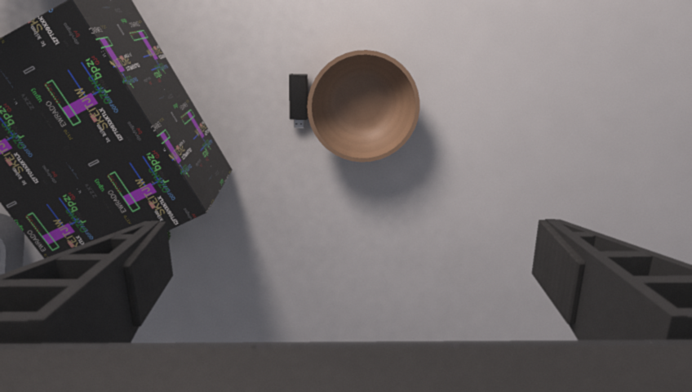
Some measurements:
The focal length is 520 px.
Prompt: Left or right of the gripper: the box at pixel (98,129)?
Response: Left

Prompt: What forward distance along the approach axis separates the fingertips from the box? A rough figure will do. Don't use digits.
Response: One hundred sixty-seven millimetres

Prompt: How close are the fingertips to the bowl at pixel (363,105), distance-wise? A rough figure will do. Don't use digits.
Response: Two hundred fifty-five millimetres

